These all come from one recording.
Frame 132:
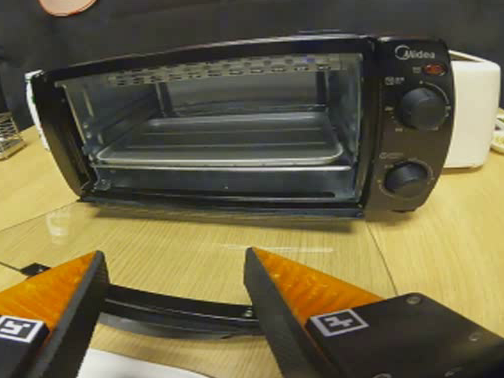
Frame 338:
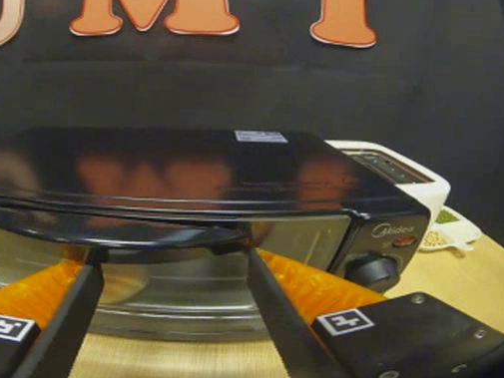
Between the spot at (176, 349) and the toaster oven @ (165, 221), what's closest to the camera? The toaster oven @ (165, 221).
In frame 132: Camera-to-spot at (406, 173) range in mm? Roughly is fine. 242 mm.
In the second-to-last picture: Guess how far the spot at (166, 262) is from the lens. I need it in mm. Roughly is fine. 278 mm.
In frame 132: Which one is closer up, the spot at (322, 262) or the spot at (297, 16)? The spot at (322, 262).
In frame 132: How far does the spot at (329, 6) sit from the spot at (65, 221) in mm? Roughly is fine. 745 mm.
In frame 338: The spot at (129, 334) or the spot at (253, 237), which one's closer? The spot at (253, 237).
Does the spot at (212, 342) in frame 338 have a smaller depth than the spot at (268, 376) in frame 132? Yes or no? No.
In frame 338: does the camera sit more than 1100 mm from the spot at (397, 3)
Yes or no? No.
